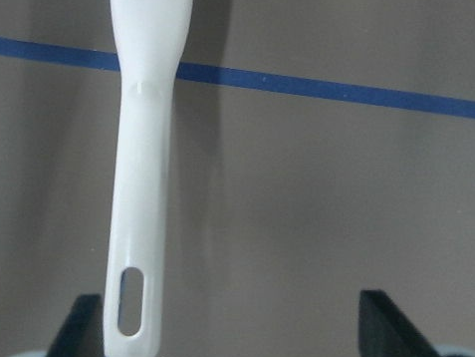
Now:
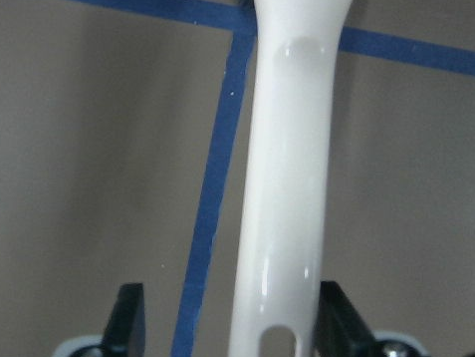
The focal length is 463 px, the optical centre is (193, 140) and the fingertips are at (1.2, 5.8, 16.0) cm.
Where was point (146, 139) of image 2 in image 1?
[71, 154]
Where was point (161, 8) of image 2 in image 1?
[77, 59]
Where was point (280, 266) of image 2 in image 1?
[133, 228]
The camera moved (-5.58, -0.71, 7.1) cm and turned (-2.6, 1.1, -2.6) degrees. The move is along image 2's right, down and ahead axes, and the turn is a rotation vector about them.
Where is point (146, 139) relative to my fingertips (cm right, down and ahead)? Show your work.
Same point in image 1: (71, 154)
Lens distortion: small
Without the rotation = (71, 154) rotated by (2.6, -1.1, 2.6) degrees = (61, 127)
Shift in x = 61 - 146 = -85 px
Pixels from centre = 61 - 193 = -132 px
Depth = (focal length · move right - pixels from centre · move ahead) / shift = (463 · (-5.58) - (-132) · 7.1) / (-85) = (-2583.54 - (-937.2)) / (-85) = -1646.34 / (-85) = 19.4 cm
Right of the camera = (x - centre x) · depth / focal length = (146 - 193) · 19.4 / 463 = -2.0 cm
Down from the camera = (y - centre y) · depth / focal length = (139 - 140) · 19.4 / 463 = 0.0 cm
Offset = (right, down, depth) - fingertips = (-2.0, 0.0, 19.4) - (1.2, 5.8, 16.0) = (-3.2, -5.8, 3.4) cm
Between the fingers? no
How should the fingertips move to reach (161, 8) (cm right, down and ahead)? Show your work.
Same point in image 1: (77, 59)
Lens distortion: small
Without the rotation = (77, 59) rotated by (2.6, -1.1, 2.6) degrees = (71, 31)
Shift in x = 71 - 161 = -90 px
Pixels from centre = 71 - 193 = -122 px
Depth = (focal length · move right - pixels from centre · move ahead) / shift = (463 · (-5.58) - (-122) · 7.1) / (-90) = (-2583.54 - (-866.2)) / (-90) = -1717.34 / (-90) = 19.1 cm
Right of the camera = (x - centre x) · depth / focal length = (161 - 193) · 19.1 / 463 = -1.3 cm
Down from the camera = (y - centre y) · depth / focal length = (8 - 140) · 19.1 / 463 = -5.4 cm
Offset = (right, down, depth) - fingertips = (-1.3, -5.4, 19.1) - (1.2, 5.8, 16.0) = (-2.5, -11.2, 3.1) cm
Between the fingers? no
